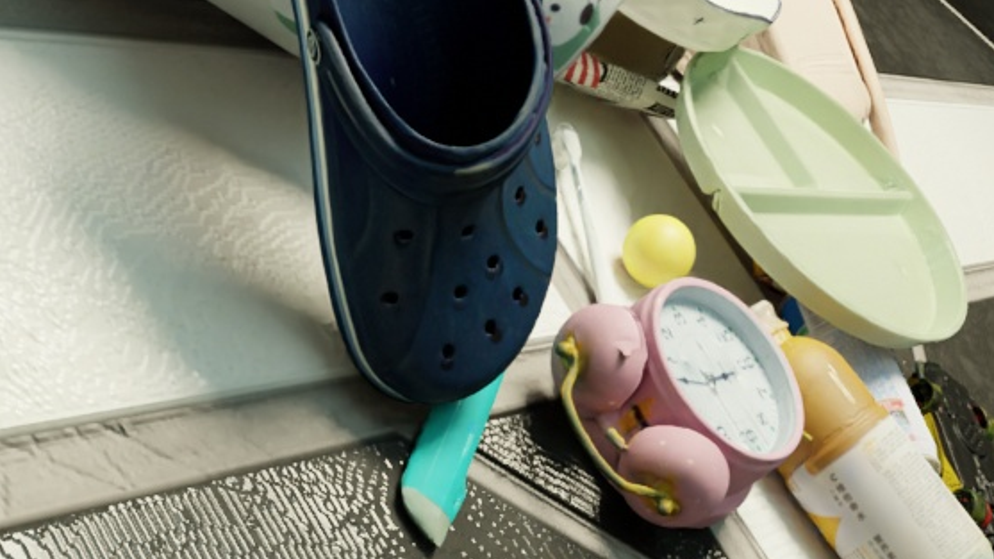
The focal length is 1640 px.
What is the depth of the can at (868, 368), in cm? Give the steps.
Edge pixels: (780, 307), (941, 463)
Actual span ≈ 13.1 cm
Span in the image = √((941 - 780)² + (463 - 307)²) = 224 px
Depth = focal length × actual span / span in the image = 1640 × 13.1 / 224 = 95.9 cm
